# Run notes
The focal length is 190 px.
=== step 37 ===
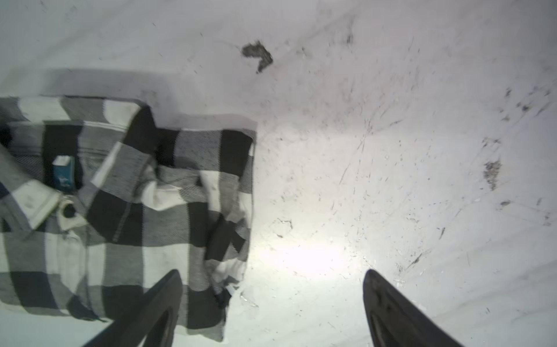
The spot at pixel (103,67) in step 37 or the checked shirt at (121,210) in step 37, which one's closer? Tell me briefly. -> The checked shirt at (121,210) in step 37.
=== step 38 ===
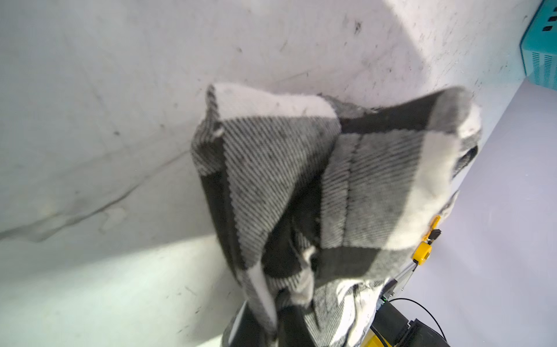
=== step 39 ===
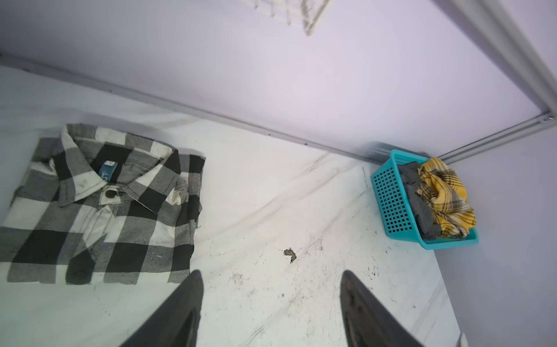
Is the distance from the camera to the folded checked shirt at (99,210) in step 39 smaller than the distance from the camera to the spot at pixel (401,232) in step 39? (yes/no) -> yes
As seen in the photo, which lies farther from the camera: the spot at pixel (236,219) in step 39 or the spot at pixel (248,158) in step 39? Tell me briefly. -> Looks like the spot at pixel (248,158) in step 39.
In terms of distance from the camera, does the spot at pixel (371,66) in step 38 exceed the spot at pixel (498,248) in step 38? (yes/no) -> no
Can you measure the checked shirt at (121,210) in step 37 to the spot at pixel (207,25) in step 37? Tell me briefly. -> Somewhere around 179 mm.
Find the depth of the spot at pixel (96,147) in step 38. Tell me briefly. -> Somewhere near 60 mm.
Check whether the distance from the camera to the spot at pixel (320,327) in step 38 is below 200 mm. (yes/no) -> yes
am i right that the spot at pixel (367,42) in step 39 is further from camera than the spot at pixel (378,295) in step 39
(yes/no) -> no
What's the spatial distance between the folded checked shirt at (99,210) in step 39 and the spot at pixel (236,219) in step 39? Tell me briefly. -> About 211 mm apart.
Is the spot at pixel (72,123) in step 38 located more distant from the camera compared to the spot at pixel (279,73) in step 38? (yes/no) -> no
